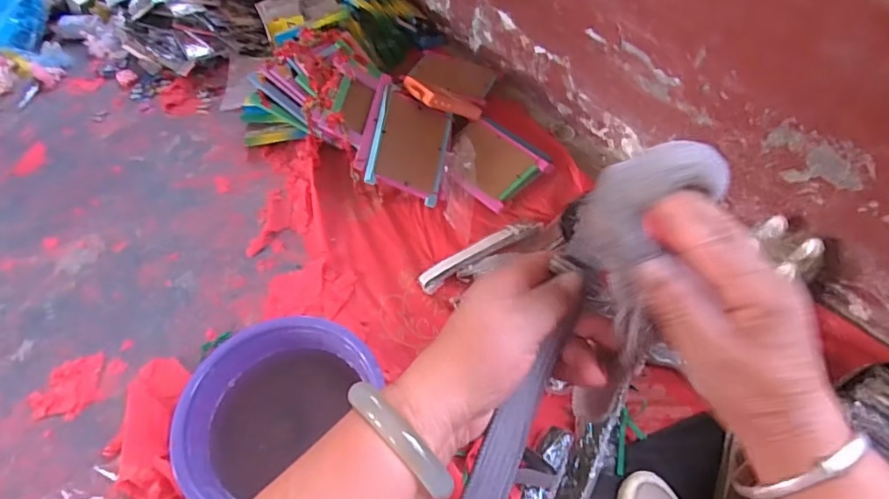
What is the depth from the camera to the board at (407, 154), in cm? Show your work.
Edges: (394, 85), (371, 183)
True size parallel to the image plane ≈ 20.7 cm
Size in the image = √((394 - 371)² + (183 - 85)²) = 101 px
Focal length ≈ 520 px
Depth = focal length · true size / size in the image = 520 · 20.7 / 101 = 106.6 cm
